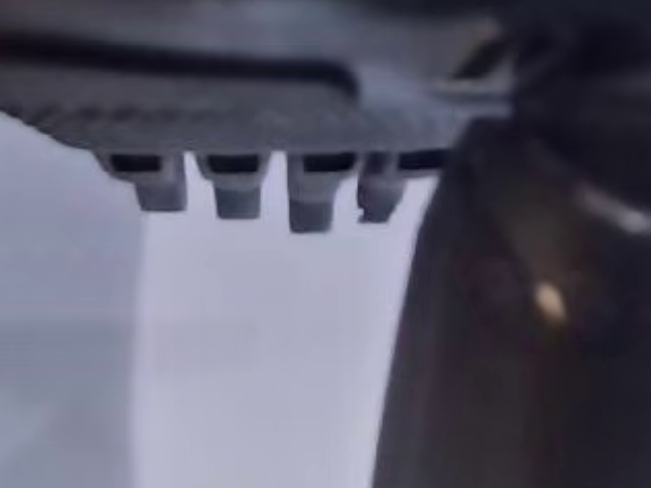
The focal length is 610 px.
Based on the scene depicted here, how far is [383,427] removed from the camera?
7.2 cm

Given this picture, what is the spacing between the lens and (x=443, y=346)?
0.060m

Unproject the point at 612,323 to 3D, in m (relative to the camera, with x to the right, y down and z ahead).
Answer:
(0.021, 0.006, 0.048)

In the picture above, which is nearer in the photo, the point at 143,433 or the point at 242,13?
the point at 242,13

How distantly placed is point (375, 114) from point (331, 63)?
1.0 centimetres

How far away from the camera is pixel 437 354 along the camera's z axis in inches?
2.42

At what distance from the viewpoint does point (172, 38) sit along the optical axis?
0.184ft

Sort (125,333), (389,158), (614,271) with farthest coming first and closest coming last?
(125,333)
(389,158)
(614,271)

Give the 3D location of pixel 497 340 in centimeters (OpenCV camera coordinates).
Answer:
(1.5, 0.8, 5.4)

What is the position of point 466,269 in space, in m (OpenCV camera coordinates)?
(0.013, 0.002, 0.057)

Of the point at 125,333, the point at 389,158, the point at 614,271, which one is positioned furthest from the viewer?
the point at 125,333

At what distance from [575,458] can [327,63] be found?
4.1 cm

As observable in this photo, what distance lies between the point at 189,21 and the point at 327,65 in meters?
0.014

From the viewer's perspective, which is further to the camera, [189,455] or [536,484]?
[189,455]

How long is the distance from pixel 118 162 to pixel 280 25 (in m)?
0.063

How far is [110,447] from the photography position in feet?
1.958

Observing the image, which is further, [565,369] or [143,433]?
[143,433]

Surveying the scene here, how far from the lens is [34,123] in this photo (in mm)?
65

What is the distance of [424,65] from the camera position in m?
0.059

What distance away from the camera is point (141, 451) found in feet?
1.995

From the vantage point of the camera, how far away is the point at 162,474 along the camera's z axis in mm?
615

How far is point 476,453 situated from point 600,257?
2.2 centimetres
